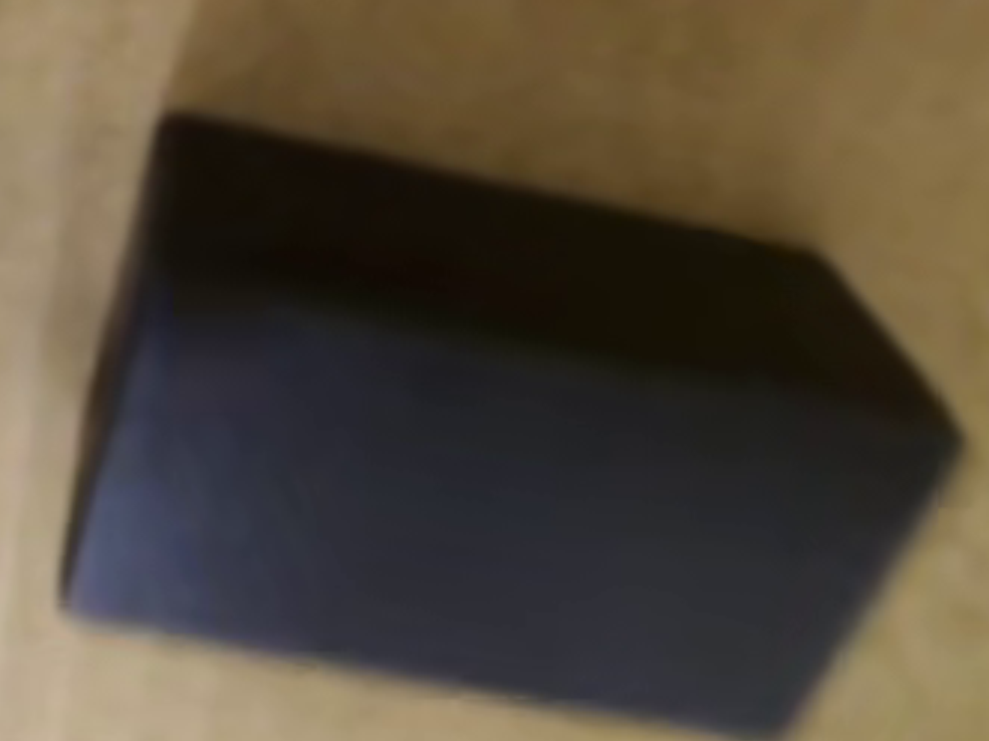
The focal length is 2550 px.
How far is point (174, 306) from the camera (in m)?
0.098
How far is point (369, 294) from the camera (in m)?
0.100
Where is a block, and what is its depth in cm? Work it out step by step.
Location: (488, 461)
Edges: (103, 357), (907, 540)
Size in the image = sqrt((907 - 103)^2 + (540 - 357)^2) = 825 px
True size: about 3.5 cm
Distance from the camera = focal length * true size / size in the image = 2550 * 3.5 / 825 = 10.8 cm
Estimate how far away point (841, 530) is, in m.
0.106
